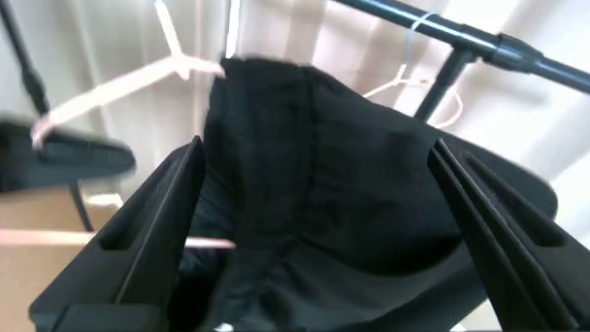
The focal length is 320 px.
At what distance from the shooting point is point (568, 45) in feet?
1.647

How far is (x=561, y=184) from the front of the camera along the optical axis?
69.4cm

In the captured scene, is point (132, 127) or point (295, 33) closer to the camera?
point (295, 33)

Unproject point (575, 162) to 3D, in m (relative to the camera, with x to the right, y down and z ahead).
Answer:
(0.586, -0.007, 0.645)

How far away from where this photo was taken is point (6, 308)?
106.7 cm

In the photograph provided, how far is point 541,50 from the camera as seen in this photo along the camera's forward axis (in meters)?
0.518

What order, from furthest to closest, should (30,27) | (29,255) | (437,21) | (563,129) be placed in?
1. (29,255)
2. (30,27)
3. (563,129)
4. (437,21)

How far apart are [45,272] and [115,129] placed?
65.8 centimetres

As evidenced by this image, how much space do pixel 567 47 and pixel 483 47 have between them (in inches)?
10.73

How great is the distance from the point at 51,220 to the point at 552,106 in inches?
68.87

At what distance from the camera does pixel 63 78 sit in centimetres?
93.2

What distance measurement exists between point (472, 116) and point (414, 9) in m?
0.381

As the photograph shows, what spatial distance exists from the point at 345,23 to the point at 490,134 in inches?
15.31

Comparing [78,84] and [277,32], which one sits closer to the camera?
[277,32]

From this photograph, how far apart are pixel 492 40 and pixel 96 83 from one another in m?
0.983

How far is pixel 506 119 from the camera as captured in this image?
2.090 ft

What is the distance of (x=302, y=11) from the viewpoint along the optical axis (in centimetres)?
63.3

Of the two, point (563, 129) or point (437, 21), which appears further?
point (563, 129)

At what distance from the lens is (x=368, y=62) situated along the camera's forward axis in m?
0.661

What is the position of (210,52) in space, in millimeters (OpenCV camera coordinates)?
(-204, -273, 755)

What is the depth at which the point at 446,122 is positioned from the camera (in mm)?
682

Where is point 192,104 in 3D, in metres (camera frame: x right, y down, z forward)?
(-0.287, -0.173, 0.881)

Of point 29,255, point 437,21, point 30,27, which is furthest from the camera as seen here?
point 29,255
